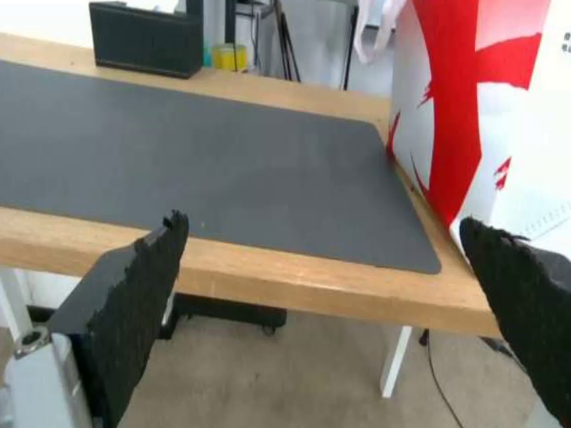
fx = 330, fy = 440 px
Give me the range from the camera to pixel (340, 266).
around 0.294 m
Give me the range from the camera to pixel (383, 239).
around 0.332 m
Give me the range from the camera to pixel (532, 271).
around 0.092 m
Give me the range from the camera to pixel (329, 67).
around 3.097 m
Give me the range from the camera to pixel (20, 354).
around 0.068 m
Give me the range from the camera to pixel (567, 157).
around 0.255 m
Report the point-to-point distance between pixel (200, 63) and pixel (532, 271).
around 0.842 m
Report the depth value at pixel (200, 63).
around 0.827 m
